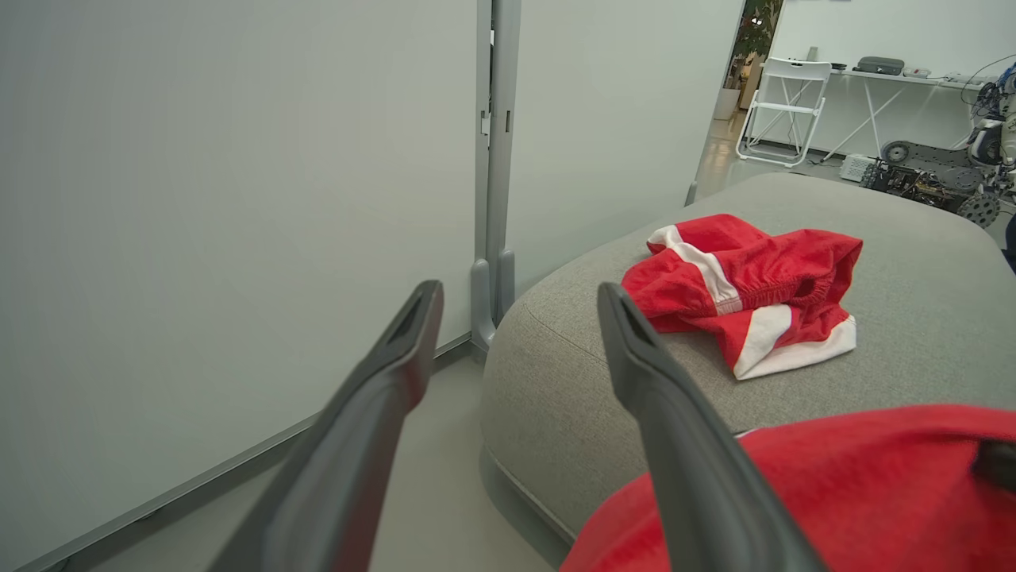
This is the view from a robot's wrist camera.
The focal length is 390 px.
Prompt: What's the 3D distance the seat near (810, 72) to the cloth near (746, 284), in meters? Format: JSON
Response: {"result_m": 3.294}

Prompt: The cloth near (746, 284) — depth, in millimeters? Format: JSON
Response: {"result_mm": 322}

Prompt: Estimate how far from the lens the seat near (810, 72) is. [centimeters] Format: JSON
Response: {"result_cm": 261.6}

